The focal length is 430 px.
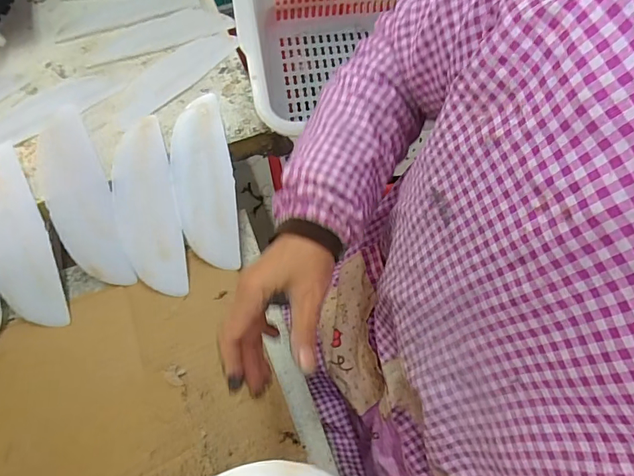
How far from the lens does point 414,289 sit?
0.323 meters

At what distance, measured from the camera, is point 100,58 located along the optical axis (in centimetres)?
62.2

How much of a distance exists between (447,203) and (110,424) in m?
0.394

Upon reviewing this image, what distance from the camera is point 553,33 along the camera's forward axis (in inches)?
7.80

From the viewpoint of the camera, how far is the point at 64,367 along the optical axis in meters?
0.472

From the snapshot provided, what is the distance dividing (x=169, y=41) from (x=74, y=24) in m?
0.154

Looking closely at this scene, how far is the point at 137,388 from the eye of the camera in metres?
0.455

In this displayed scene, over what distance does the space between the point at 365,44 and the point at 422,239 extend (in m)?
0.203

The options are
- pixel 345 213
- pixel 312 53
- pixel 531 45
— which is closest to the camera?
pixel 531 45

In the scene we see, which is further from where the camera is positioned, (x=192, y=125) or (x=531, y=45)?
(x=192, y=125)

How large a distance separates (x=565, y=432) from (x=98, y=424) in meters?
0.421

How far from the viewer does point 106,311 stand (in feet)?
1.650

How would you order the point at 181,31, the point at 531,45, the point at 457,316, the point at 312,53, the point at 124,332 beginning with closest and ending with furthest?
the point at 531,45
the point at 457,316
the point at 124,332
the point at 181,31
the point at 312,53

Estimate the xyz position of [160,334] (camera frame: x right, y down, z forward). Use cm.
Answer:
(-17.6, 10.9, 48.4)

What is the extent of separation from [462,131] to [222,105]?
0.381 metres

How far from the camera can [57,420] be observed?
1.447 feet

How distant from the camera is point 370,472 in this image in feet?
1.550

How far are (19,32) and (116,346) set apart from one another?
20.85 inches

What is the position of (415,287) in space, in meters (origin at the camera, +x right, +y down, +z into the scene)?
(0.074, 0.038, 0.323)

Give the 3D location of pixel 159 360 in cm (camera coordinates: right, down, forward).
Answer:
(-17.3, 13.4, 47.0)

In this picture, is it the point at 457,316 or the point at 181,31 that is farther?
the point at 181,31

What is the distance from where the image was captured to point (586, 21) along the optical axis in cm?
18.4

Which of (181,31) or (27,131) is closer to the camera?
(27,131)
